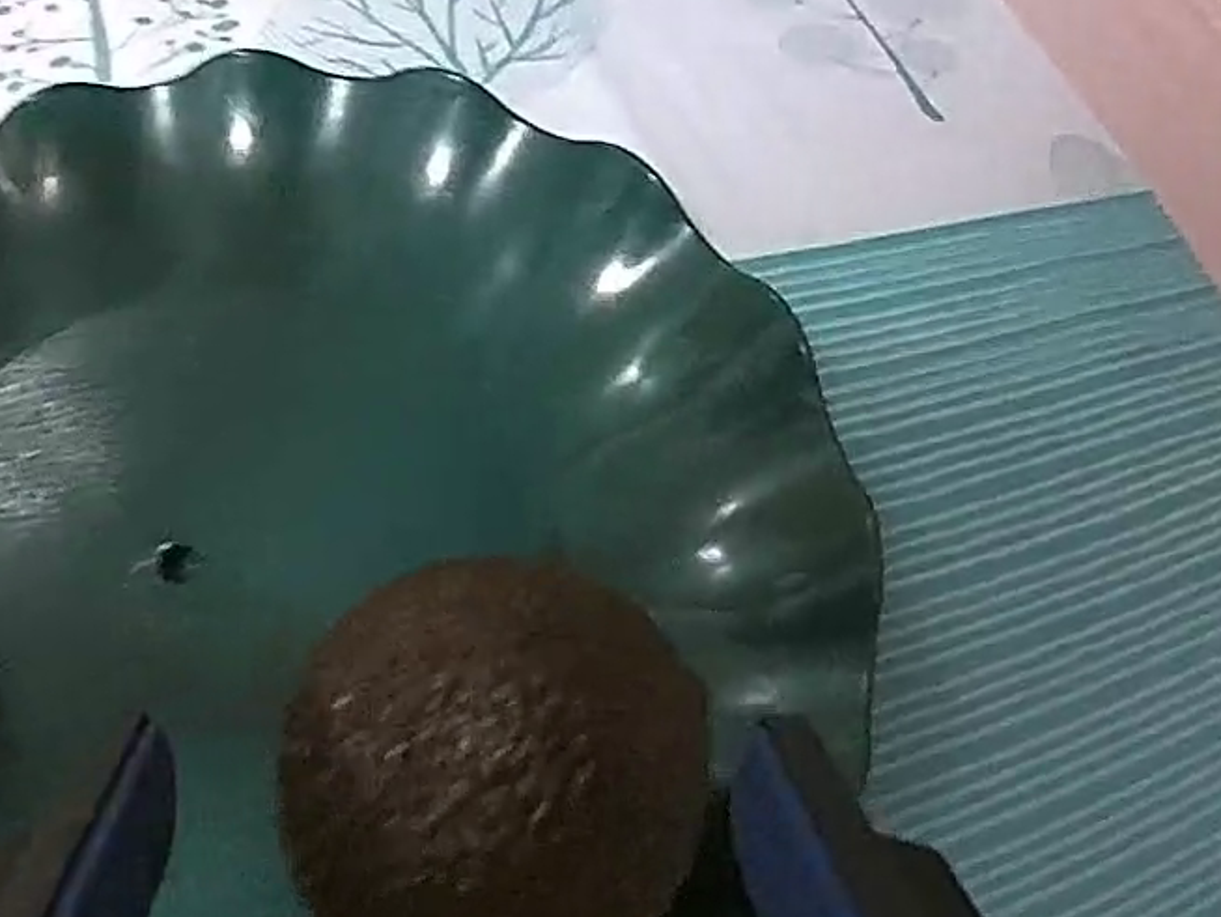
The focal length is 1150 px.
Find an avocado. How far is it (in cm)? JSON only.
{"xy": [495, 731], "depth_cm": 12.6}
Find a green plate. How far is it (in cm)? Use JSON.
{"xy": [308, 335], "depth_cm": 23.2}
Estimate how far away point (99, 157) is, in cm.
24.5
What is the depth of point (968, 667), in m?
0.199
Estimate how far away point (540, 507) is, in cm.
20.9
